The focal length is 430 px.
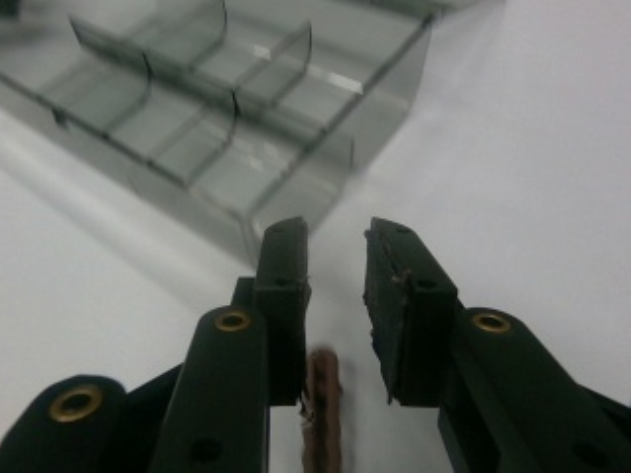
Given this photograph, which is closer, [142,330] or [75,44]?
[142,330]

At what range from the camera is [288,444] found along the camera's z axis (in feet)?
0.386

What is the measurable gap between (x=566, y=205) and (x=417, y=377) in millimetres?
138

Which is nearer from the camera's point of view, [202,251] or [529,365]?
[529,365]

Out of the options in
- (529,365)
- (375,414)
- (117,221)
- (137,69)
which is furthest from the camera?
(137,69)

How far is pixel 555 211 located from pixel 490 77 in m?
0.087

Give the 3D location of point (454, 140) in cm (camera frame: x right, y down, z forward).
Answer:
(6.4, -4.4, 20.1)

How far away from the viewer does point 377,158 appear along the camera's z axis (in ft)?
0.643

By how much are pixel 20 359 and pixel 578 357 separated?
0.630 feet

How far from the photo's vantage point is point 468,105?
214mm

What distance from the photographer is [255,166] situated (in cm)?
19.3

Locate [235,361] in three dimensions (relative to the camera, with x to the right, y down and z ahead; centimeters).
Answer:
(-1.1, 1.8, 6.0)

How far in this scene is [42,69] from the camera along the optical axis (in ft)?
0.780

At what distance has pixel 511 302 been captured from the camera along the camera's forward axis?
6.14 inches

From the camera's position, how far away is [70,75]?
0.234 metres

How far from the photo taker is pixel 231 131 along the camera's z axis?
0.205 m

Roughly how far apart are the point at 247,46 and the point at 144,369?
7.22 inches

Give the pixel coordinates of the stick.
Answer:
(322, 408)
